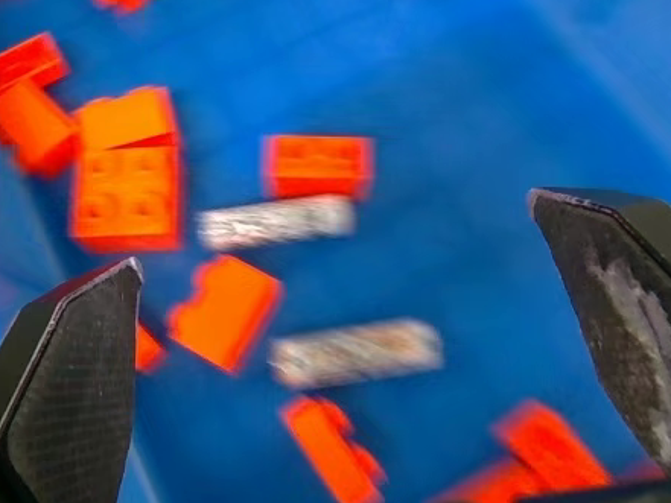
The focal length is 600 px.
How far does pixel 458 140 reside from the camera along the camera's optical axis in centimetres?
21.4

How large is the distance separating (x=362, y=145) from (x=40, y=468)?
0.512ft

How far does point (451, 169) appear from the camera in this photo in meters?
0.210

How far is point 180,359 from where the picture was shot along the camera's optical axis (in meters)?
0.177

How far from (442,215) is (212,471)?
10.8 cm

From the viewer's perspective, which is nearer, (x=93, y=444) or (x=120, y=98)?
(x=93, y=444)

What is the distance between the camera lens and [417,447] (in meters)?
0.177

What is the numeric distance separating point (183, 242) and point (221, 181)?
0.024 metres

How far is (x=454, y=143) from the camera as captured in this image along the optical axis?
213 millimetres

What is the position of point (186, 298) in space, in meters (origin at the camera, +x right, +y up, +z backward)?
(-0.046, -0.015, -0.184)

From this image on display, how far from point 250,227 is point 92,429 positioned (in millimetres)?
117

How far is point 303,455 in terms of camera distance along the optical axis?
172 mm

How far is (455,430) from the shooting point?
180mm

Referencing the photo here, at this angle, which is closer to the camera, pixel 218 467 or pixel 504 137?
pixel 218 467

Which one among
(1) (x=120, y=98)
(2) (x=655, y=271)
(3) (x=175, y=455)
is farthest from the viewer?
(1) (x=120, y=98)

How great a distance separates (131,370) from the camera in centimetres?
9.3

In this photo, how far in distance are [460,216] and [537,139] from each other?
0.136 feet

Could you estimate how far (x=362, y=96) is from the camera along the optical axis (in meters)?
0.216

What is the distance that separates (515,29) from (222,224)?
133 millimetres

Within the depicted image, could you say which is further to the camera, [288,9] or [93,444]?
[288,9]

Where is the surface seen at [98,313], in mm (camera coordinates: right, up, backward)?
(-34, -9, -84)

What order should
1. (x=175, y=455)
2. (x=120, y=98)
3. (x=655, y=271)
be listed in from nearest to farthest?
1. (x=655, y=271)
2. (x=175, y=455)
3. (x=120, y=98)

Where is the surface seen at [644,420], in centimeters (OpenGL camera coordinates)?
(3.8, -2.1, -8.0)
